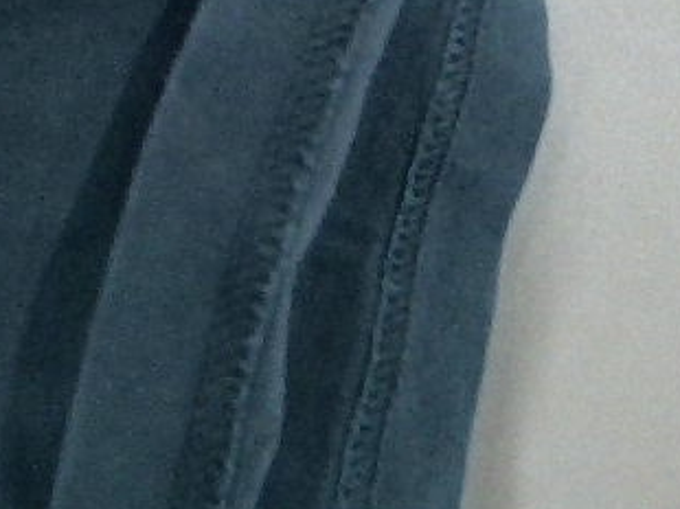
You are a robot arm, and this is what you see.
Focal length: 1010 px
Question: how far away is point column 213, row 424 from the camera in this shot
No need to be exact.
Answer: Roughly 14cm from the viewpoint.

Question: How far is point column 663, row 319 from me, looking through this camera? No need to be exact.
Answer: Its depth is about 18cm.

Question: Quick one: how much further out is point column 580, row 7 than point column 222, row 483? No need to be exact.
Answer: Roughly 3cm farther from the camera.

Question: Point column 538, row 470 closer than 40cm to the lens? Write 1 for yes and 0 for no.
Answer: 1

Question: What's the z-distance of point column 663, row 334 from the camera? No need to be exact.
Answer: Approximately 19cm.

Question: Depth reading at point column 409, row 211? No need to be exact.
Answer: It's about 16cm away.

